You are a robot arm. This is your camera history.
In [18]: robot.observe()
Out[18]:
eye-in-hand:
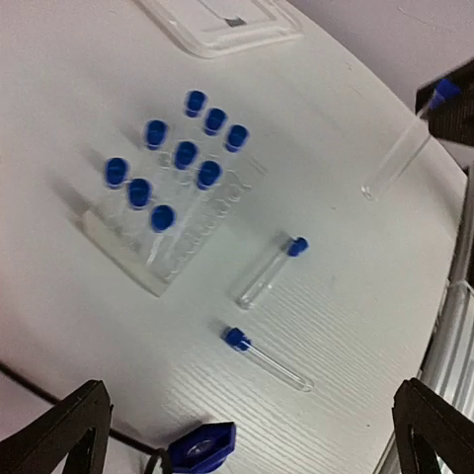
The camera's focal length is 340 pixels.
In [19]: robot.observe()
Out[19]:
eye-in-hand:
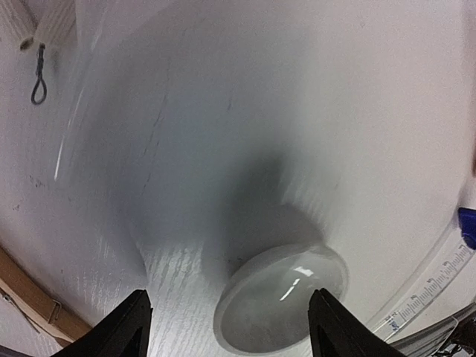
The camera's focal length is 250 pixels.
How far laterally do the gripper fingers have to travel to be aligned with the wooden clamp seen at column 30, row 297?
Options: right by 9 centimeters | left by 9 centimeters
left by 9 centimeters

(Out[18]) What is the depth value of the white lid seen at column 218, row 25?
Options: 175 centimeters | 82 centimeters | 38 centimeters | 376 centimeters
38 centimeters

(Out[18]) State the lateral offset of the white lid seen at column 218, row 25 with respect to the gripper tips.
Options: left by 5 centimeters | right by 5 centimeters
left by 5 centimeters

